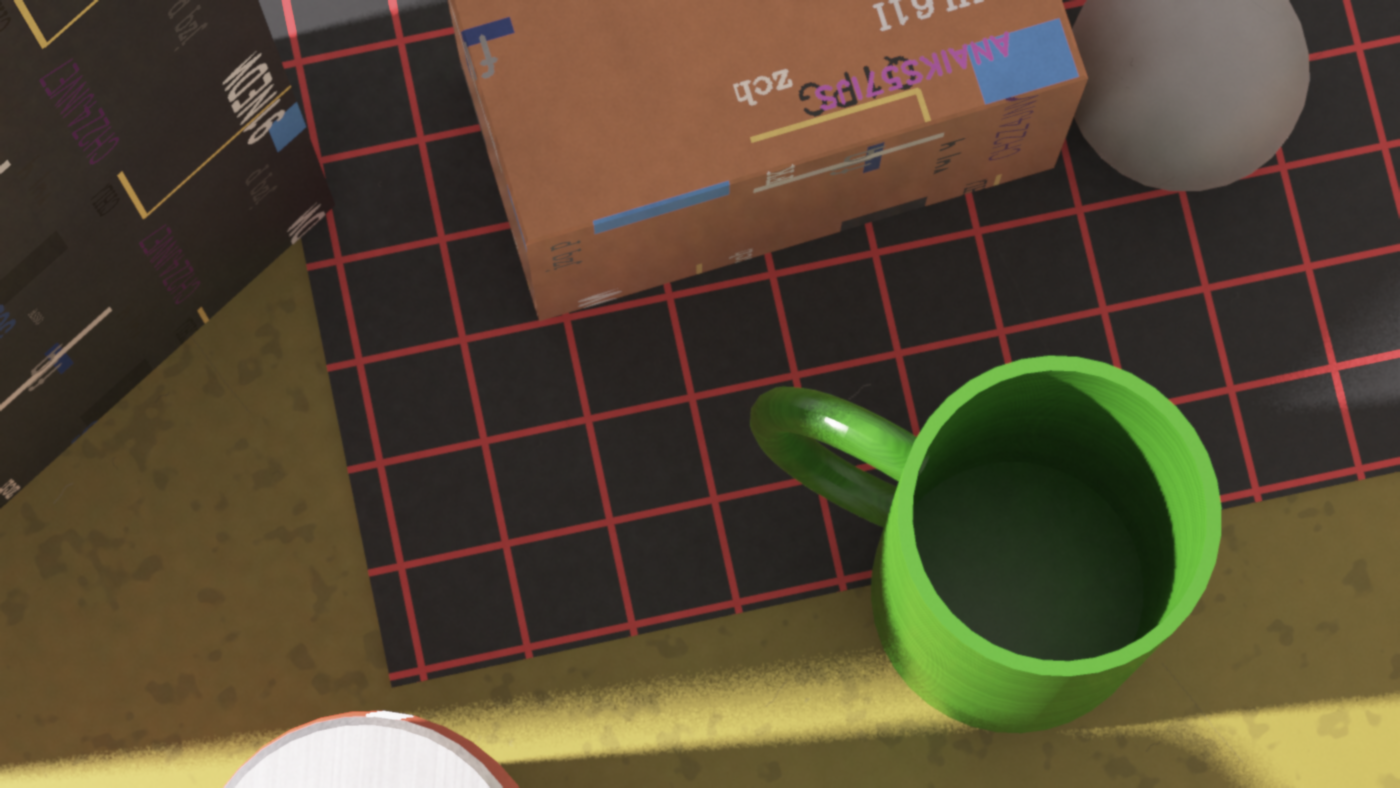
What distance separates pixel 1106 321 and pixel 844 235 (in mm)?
66

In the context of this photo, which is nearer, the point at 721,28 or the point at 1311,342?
the point at 721,28

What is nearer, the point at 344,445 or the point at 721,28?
the point at 721,28

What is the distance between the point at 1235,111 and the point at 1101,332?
70mm

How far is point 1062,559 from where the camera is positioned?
0.886 meters

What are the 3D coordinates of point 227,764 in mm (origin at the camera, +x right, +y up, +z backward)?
(-110, -86, -881)

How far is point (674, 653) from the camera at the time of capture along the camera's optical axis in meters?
0.886

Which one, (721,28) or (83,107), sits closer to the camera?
(83,107)

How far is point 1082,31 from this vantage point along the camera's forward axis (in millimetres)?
874

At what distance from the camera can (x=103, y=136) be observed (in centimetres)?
73.4

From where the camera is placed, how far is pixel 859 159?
0.839m

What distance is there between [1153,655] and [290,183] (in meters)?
0.229

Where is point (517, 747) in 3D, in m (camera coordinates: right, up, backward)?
(-0.043, -0.082, -0.882)

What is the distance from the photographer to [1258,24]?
0.860 metres

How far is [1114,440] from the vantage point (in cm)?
83.2

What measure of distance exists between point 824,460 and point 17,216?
0.689ft

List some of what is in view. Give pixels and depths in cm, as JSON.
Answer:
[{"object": "ball", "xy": [1190, 87], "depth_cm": 85.6}]

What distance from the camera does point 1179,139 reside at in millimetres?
862
